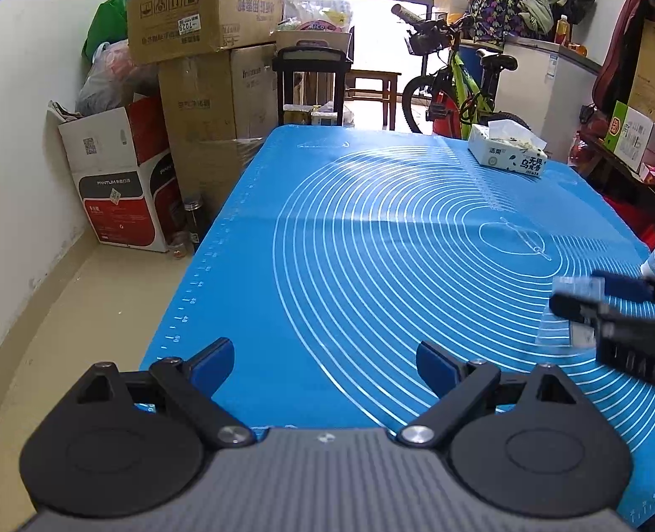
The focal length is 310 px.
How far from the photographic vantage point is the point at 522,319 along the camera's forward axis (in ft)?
0.76

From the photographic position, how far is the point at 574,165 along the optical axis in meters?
1.02

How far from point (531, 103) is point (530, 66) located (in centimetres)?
21.2

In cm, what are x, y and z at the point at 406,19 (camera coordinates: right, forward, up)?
(34.2, 101.6, 107.5)

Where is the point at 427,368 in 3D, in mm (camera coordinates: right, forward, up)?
(44, 128, -45)

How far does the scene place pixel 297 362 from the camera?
206mm

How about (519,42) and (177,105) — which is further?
(519,42)

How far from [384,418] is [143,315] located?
838 millimetres

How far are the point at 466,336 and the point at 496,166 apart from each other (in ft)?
1.25

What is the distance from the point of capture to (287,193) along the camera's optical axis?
0.37 m

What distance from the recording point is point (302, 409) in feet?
0.59

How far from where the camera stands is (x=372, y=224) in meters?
0.33

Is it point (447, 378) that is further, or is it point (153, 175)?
point (153, 175)

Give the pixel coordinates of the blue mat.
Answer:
[369,255]

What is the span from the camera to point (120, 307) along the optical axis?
2.644 ft

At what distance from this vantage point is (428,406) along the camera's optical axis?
181mm

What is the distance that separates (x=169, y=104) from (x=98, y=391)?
0.87 meters

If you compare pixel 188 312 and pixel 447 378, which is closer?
pixel 447 378
